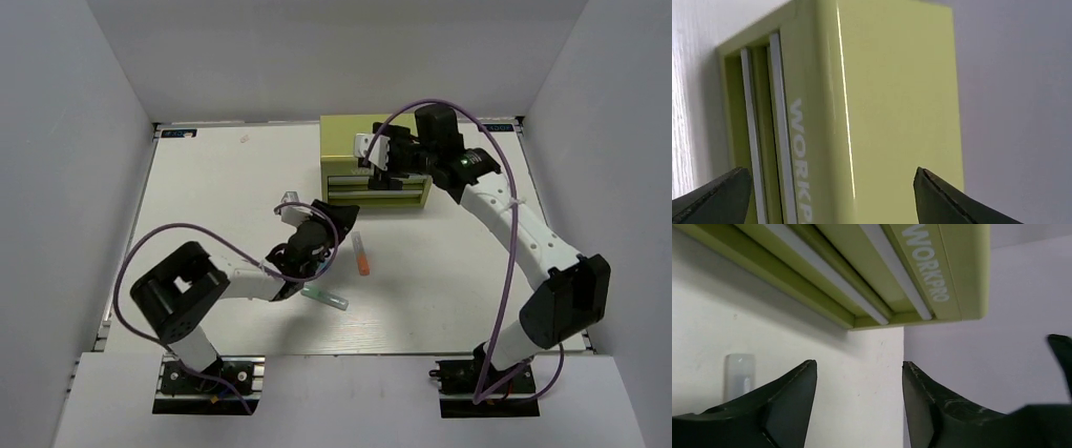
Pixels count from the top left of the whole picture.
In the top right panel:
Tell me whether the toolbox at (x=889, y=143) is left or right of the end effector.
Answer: right
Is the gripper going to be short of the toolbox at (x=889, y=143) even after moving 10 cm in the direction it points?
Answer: no
